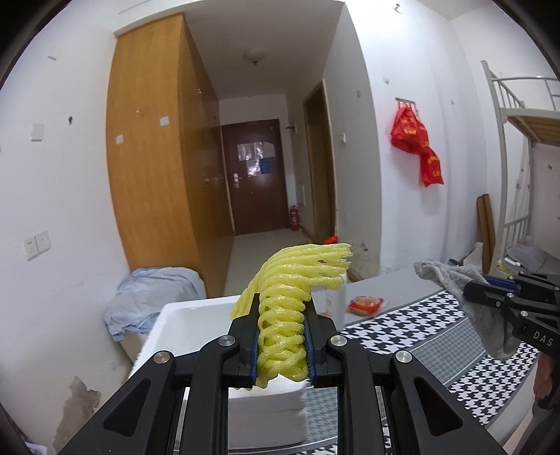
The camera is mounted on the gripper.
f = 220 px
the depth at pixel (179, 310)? 0.28 metres
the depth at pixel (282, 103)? 3.32 metres
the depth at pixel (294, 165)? 3.58 metres
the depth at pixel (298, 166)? 3.37 metres
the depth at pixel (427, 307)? 0.42 metres
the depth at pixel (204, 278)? 1.44 metres
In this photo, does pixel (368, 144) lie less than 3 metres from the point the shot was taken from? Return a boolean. true
